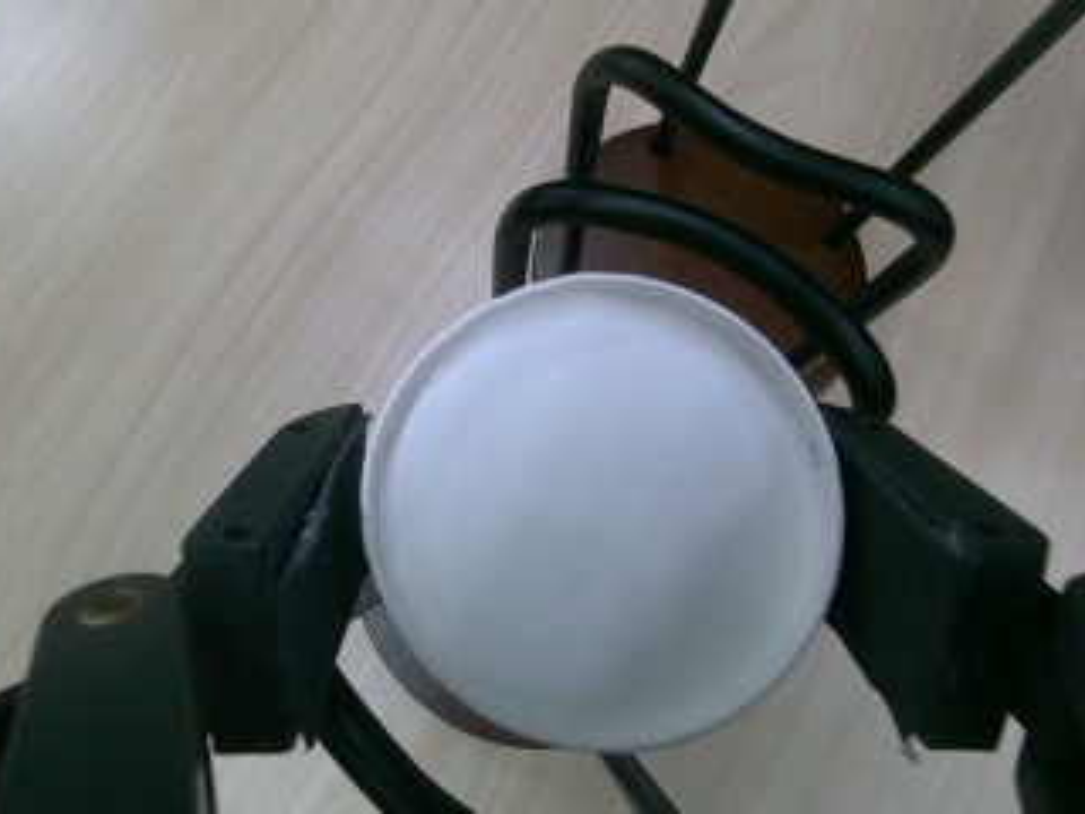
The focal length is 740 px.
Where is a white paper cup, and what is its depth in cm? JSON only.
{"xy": [605, 493], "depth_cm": 7.9}
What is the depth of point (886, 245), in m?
0.25
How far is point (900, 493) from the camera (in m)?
0.08
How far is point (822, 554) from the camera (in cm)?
7.8
